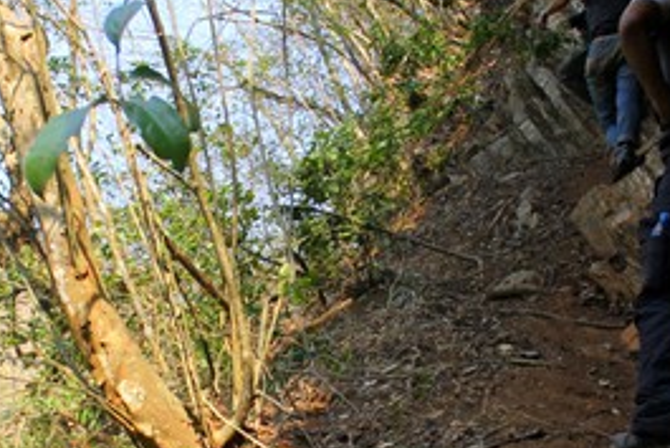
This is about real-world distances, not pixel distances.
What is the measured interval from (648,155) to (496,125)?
2572 millimetres

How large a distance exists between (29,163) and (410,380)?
6024 millimetres

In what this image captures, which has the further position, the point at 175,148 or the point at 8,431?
the point at 8,431

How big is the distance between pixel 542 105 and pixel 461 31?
248 cm

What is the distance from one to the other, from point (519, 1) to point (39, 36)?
5.32m

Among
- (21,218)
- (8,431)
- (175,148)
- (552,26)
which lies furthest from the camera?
(552,26)

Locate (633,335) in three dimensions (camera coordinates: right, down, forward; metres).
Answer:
(1.58, 0.60, 6.93)

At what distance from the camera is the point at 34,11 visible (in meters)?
5.40

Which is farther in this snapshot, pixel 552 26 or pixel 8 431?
pixel 552 26

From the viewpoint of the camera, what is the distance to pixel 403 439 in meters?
6.20

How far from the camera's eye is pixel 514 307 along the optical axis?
754cm

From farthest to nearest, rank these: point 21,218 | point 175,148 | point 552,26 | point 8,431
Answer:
point 552,26 → point 8,431 → point 21,218 → point 175,148

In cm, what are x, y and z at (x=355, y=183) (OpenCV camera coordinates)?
(15, -31, 985)

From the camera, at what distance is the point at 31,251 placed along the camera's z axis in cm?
705

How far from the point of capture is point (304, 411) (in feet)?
24.0

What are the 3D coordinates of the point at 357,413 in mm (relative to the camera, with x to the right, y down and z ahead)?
(121, 1045, 6893)

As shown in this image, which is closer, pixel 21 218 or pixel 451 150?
pixel 21 218

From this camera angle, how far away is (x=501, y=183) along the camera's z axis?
30.3 feet

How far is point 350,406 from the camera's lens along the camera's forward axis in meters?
6.99

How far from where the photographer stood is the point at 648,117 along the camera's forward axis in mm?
7197

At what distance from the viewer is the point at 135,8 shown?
1.30 meters

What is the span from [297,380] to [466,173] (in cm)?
277

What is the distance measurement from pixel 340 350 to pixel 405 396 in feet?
3.39
